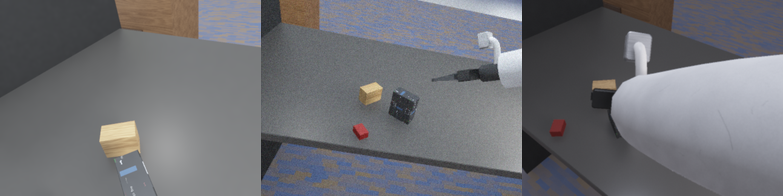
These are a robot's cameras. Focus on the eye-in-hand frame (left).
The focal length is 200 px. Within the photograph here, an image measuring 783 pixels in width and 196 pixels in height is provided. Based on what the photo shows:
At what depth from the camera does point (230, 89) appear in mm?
477

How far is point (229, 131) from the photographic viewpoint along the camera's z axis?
38.8cm

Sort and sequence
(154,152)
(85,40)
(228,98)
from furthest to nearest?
(85,40), (228,98), (154,152)

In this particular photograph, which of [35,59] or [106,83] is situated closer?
[106,83]

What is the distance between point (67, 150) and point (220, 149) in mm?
311

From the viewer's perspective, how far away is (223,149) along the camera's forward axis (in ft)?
1.184

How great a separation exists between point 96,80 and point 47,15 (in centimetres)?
31.2

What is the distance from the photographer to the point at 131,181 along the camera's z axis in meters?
0.247

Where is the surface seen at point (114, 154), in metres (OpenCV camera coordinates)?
(-0.032, 0.112, 0.393)

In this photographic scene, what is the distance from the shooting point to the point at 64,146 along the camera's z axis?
0.448 meters

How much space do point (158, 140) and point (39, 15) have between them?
601 millimetres

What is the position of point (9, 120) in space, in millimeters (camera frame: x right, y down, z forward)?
(-347, 65, 569)

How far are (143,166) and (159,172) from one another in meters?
0.107

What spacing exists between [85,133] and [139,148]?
14.5 cm

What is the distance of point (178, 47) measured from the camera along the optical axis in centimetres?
69.5

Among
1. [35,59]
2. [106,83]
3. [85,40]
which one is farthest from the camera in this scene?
[85,40]

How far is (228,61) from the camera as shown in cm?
56.8

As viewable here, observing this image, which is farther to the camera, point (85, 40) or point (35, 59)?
point (85, 40)

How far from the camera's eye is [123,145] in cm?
37.6

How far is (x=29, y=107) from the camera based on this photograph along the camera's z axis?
60.2 centimetres

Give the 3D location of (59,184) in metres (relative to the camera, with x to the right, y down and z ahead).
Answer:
(-0.133, 0.163, 0.375)

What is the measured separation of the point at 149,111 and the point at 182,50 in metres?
0.302
